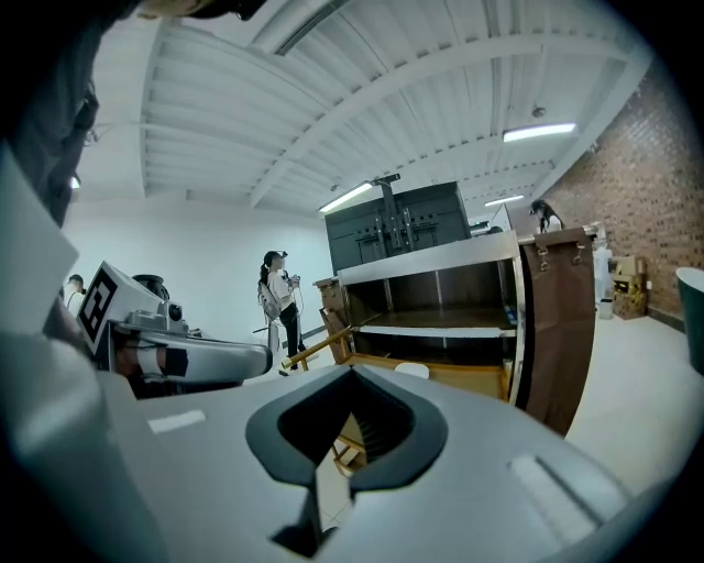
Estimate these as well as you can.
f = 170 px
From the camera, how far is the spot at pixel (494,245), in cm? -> 39.9 centimetres
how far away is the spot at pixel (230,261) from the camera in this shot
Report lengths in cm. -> 239.8 centimetres
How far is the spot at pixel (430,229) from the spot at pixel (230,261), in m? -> 2.911 metres
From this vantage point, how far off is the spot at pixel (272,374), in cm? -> 177.9 centimetres
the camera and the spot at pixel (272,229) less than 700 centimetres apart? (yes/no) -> yes
